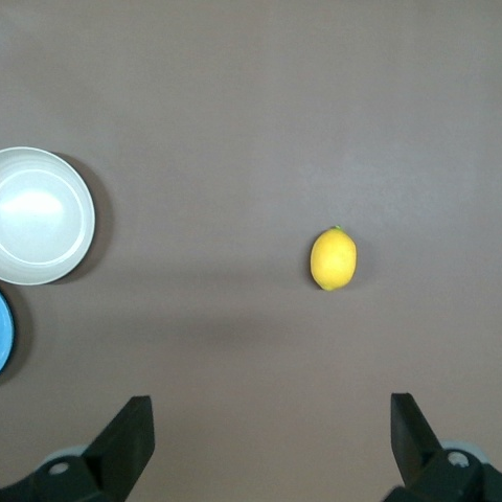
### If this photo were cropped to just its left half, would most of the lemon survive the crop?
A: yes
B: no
B

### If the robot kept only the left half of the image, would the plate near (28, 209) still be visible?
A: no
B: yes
B

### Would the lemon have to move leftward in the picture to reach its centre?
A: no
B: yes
B

